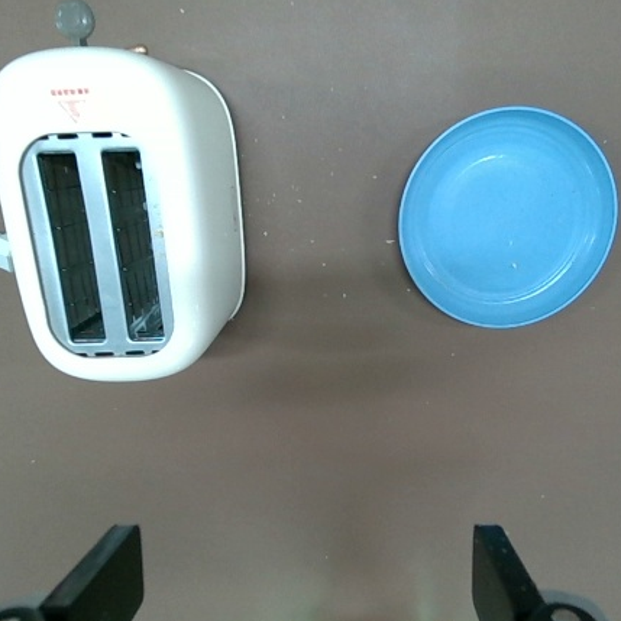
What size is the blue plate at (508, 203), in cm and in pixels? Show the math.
True span ~ 20.0 cm
Edge pixels: (508, 107), (508, 327)
Span in pixels = 327 - 107 = 220 px
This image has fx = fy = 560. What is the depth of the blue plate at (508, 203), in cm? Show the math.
Distance from the camera = focal length * true span / span in pixels = 560 * 20.0 / 220 = 50.9 cm
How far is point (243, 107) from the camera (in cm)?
49.7
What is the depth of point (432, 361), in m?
0.571
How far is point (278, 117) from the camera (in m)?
0.499
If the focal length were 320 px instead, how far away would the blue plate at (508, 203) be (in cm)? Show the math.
Distance from the camera = focal length * true span / span in pixels = 320 * 20.0 / 220 = 29.1 cm
